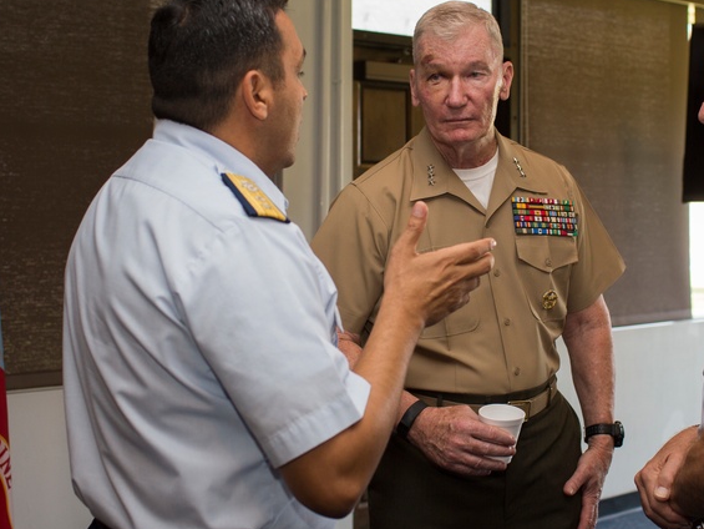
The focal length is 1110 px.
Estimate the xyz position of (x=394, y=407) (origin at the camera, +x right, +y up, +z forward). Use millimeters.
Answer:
(54, -181, 1411)

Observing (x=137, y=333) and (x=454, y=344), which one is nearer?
(x=137, y=333)

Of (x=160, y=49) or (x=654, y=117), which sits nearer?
(x=160, y=49)

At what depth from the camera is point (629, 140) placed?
5.38 m

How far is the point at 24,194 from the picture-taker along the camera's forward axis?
353 cm

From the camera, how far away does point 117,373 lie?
141cm

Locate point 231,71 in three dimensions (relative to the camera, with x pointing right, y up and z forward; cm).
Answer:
(-16, 25, 145)

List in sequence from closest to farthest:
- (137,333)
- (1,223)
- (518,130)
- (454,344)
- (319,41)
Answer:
(137,333) < (454,344) < (1,223) < (319,41) < (518,130)

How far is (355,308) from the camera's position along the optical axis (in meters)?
2.24

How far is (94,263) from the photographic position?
4.77 ft

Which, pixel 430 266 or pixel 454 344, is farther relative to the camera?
pixel 454 344

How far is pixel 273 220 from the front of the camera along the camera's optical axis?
1.38 metres

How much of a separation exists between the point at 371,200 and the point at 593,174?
315 cm

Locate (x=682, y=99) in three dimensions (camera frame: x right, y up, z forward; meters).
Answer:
(1.72, 0.86, 5.62)

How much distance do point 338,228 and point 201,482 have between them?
3.16ft

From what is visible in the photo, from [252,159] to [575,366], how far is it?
1.23m

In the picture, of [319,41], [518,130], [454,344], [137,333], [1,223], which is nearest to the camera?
[137,333]

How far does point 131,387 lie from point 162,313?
113mm

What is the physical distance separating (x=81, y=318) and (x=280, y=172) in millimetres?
2590

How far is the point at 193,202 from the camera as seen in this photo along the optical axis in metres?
1.37

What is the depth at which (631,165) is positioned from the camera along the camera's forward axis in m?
5.40

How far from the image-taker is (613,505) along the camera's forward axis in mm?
5292

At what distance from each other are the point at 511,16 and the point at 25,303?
252 cm
